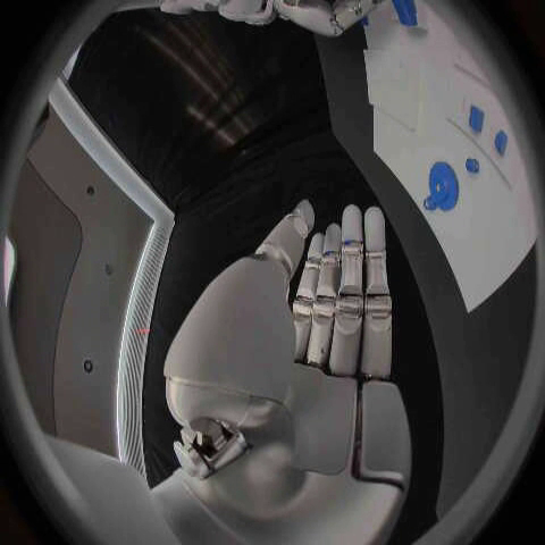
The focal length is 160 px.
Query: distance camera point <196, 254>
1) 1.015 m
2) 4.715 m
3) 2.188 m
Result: 1)
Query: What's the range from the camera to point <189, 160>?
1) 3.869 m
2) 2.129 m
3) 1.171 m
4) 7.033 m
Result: 3)
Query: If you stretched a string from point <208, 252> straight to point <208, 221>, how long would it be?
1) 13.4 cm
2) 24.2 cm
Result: 2)
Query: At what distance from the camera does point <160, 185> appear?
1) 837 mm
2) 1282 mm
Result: 2)
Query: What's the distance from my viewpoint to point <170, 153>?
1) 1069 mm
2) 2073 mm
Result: 1)
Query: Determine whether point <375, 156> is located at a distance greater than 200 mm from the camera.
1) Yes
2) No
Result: 1)
